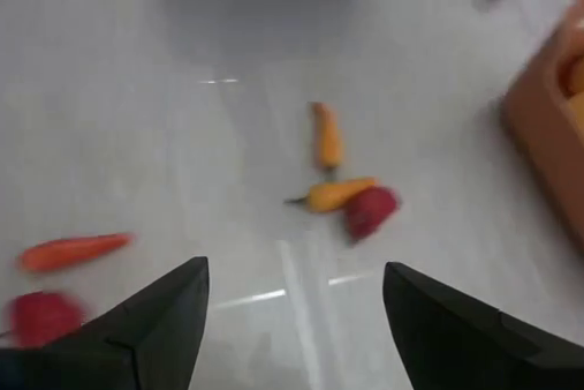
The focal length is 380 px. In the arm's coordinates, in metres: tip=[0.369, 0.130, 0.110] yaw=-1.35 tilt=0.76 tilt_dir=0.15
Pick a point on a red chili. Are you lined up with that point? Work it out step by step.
Red chili: pixel (74, 250)
Going straight down, the gripper lands at: (269, 320)
Gap right in the image ≈ -0.109 m
Gap up in the image ≈ 0.034 m
Image right, in the arm's axes = (cos(yaw), sin(yaw)) = (cos(-1.35), sin(-1.35)) = (0.219, -0.976)
Image up, in the arm's axes = (-sin(yaw), cos(yaw)) = (0.976, 0.219)
Move = gap right × image right + gap up × image up = -0.109 × (0.219, -0.976) + 0.034 × (0.976, 0.219) = (0.009, 0.114) m
Target = tip + move = (0.369, 0.130) + (0.009, 0.114) = (0.378, 0.244) m
Length of the move = √(0.009² + 0.114²) = 0.114 m
Lined up (within 0.02 m)? 0.114 ≥ 0.02, so no
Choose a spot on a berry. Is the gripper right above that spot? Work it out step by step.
Berry: pixel (40, 314)
Going straight down, the gripper lands at: (269, 320)
Gap right in the image ≈ -0.115 m
Gap up in the image ≈ -0.002 m
Image right, in the arm's axes = (cos(yaw), sin(yaw)) = (cos(-1.35), sin(-1.35)) = (0.219, -0.976)
Image up, in the arm's axes = (-sin(yaw), cos(yaw)) = (0.976, 0.219)
Move = gap right × image right + gap up × image up = -0.115 × (0.219, -0.976) + (-0.002) × (0.976, 0.219) = (-0.027, 0.112) m
Target = tip + move = (0.369, 0.130) + (-0.027, 0.112) = (0.342, 0.242) m
Length of the move = √((-0.027)² + 0.112²) = 0.115 m
Lined up (within 0.02 m)? 0.115 ≥ 0.02, so no
